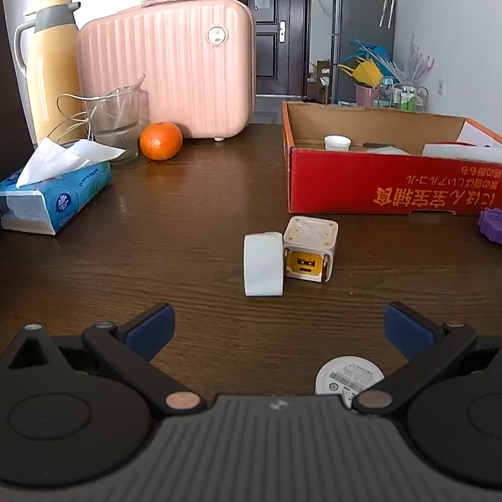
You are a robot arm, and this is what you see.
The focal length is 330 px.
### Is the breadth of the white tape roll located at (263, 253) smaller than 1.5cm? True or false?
False.

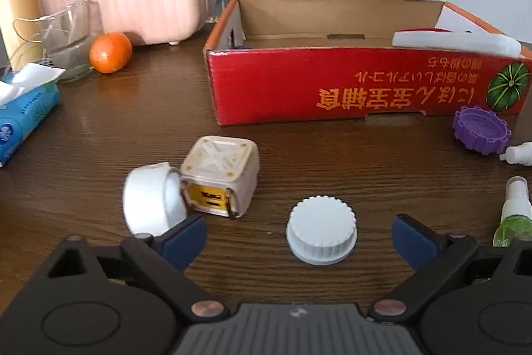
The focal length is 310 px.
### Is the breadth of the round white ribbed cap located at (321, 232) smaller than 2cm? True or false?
False.

